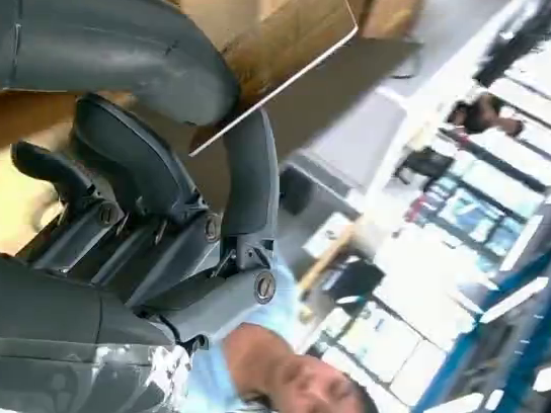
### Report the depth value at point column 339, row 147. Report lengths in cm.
Approx. 69.3 cm

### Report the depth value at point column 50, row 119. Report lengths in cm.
Approx. 29.0 cm

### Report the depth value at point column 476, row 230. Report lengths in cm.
Approx. 455.6 cm

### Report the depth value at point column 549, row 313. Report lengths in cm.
Approx. 371.0 cm

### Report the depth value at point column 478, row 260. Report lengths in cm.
Approx. 454.5 cm

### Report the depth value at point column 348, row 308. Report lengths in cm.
Approx. 285.2 cm

